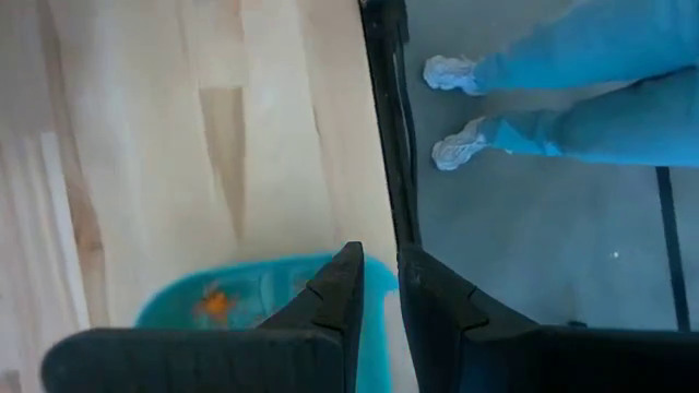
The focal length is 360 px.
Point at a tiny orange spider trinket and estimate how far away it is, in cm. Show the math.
Pixel: (214, 306)
Endpoints: (204, 297), (230, 309)
Size in pixels = √((230 − 204)² + (309 − 297)²) = 29 px
Physical size ≈ 2.1 cm
Distance = focal length × physical size / size in pixels = 360 × 2.1 / 29 = 26.1 cm
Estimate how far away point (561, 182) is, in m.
1.32
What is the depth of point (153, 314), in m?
0.18
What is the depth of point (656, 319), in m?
1.45
